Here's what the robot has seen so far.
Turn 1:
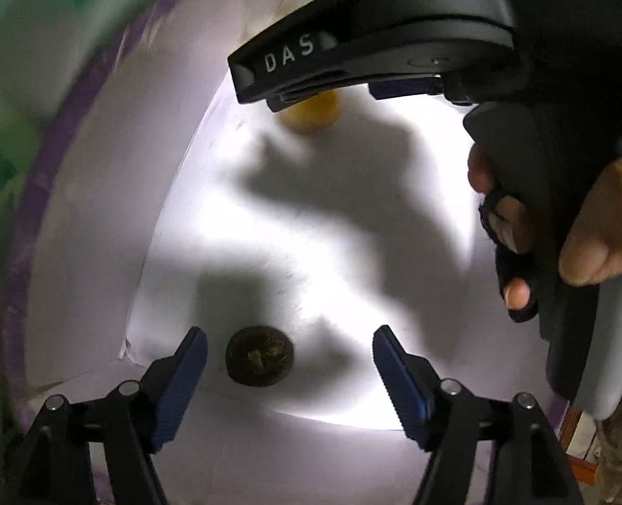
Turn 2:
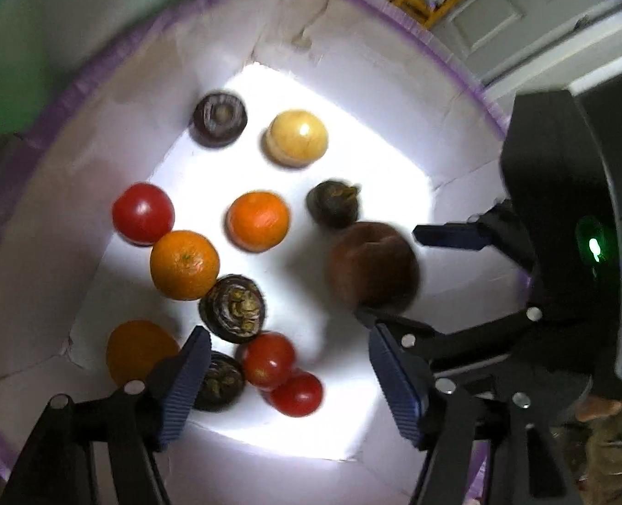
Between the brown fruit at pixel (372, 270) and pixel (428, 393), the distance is 12.8 cm.
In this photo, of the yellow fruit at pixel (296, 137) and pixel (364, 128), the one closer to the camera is the yellow fruit at pixel (296, 137).
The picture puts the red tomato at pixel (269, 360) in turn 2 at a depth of 17.8 cm.
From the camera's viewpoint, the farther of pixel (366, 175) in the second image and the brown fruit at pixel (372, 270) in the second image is pixel (366, 175) in the second image.
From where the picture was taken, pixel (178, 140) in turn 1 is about 15.0 cm away.
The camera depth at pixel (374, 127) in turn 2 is 26.3 cm.
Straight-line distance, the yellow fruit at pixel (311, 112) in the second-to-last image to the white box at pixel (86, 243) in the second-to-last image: 14.3 cm.
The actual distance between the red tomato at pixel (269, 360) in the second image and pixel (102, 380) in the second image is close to 13.0 cm.
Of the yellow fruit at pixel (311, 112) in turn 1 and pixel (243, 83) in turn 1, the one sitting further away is the yellow fruit at pixel (311, 112) in turn 1.
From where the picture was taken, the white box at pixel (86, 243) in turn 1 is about 9.3 cm away.
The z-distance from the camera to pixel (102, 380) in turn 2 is 15.0 cm.
